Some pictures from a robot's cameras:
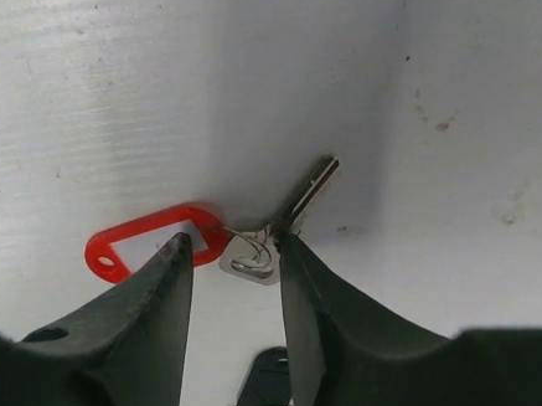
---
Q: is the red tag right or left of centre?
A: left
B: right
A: A
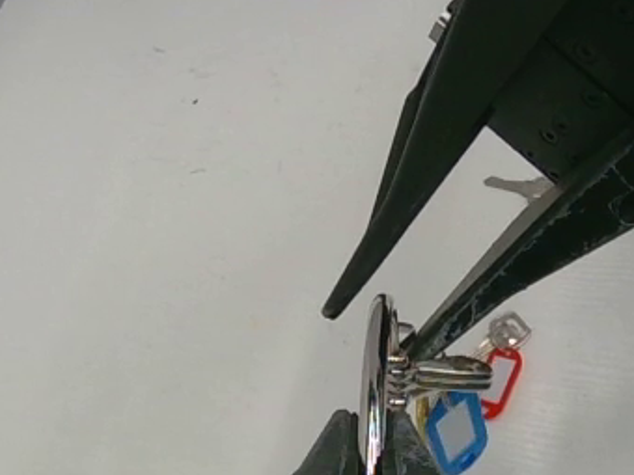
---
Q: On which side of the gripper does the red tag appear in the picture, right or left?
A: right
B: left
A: A
